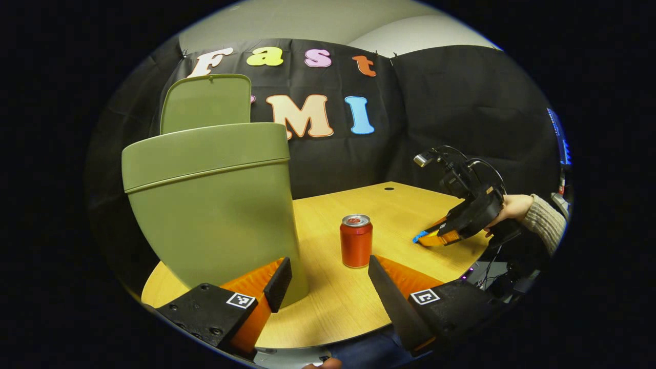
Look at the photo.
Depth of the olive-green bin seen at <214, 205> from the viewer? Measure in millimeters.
approximately 119 mm
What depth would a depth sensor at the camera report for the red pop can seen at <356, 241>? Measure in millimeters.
approximately 254 mm
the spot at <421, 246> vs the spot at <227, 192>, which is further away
the spot at <421, 246>
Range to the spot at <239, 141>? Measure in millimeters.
approximately 124 mm
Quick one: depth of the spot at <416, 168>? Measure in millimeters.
approximately 948 mm
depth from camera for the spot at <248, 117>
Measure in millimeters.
approximately 268 mm
